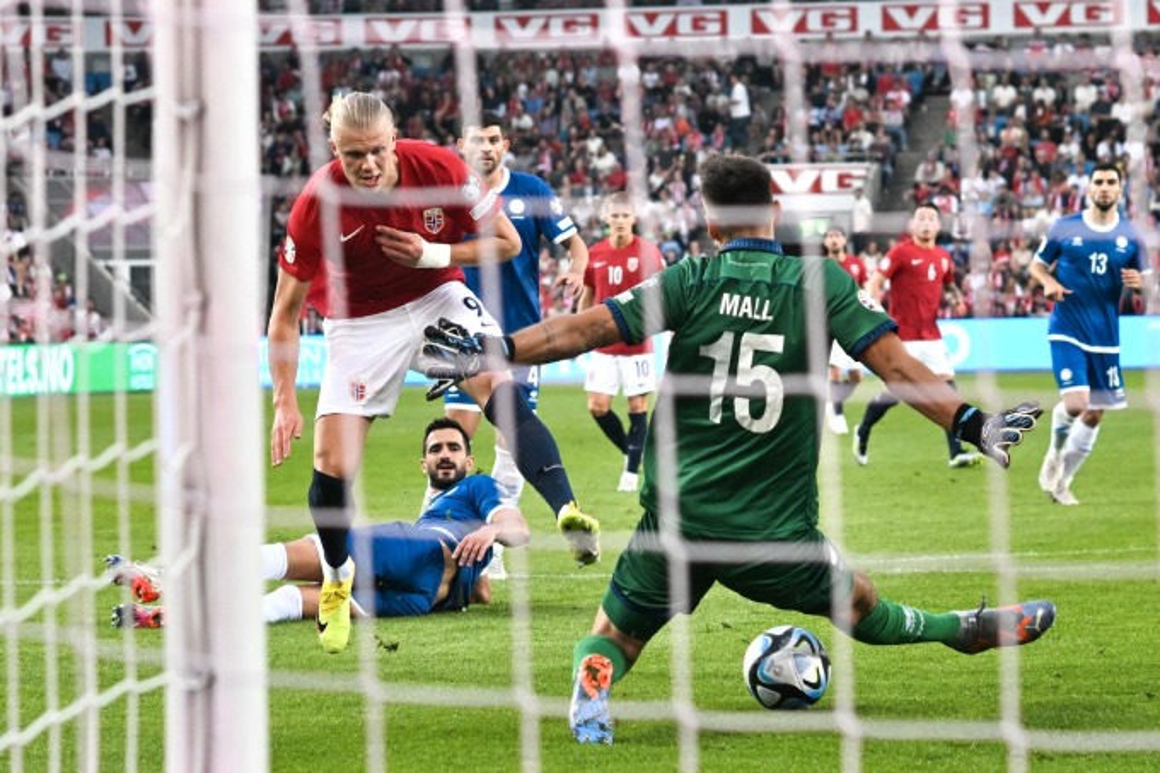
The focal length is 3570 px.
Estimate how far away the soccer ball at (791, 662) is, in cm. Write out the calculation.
Edge pixels: (742, 667), (830, 667)
Real size ≈ 26.1 cm
Apparent size = 830 - 742 = 88 px
Depth = focal length × real size / apparent size = 3570 × 26.1 / 88 = 1058.8 cm
